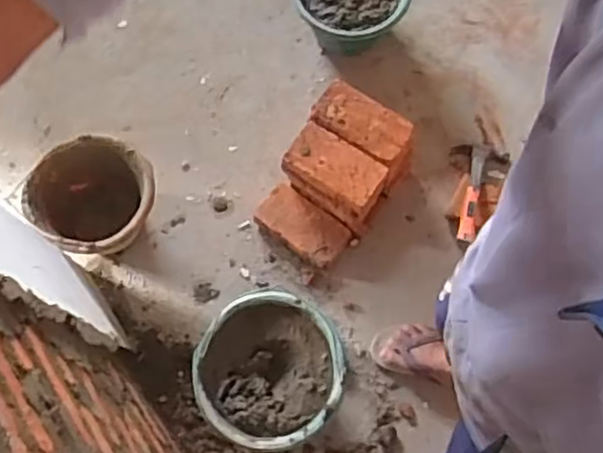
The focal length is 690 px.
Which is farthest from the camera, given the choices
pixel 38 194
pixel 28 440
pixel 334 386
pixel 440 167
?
pixel 440 167

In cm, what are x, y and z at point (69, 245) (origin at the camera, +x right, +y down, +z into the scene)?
(-44.6, 3.6, 132.1)

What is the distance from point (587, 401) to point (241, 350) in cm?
100.1

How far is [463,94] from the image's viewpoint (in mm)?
1603

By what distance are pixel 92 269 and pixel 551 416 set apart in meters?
1.264

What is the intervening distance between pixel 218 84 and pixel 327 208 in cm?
41.4

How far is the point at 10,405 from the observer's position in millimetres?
695

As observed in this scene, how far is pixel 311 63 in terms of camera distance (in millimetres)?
1646

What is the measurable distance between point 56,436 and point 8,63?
1.798 feet

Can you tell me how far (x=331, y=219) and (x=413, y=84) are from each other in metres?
0.405

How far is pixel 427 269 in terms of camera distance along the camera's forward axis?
4.712 feet

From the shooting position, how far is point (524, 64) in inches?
59.67

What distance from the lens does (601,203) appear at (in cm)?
28.6

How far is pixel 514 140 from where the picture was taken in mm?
1512

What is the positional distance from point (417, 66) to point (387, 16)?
17.6 cm

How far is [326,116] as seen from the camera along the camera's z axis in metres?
1.353

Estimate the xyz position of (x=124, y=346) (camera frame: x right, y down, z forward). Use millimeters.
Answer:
(-352, 238, 1367)

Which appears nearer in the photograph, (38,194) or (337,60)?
(38,194)

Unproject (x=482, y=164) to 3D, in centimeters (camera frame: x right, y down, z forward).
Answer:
(38.8, -13.2, 147.7)

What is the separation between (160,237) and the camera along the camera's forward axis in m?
1.495

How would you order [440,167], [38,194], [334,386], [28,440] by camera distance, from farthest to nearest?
[440,167] → [38,194] → [334,386] → [28,440]

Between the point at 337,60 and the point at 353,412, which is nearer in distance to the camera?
the point at 353,412

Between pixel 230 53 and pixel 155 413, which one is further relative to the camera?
pixel 230 53
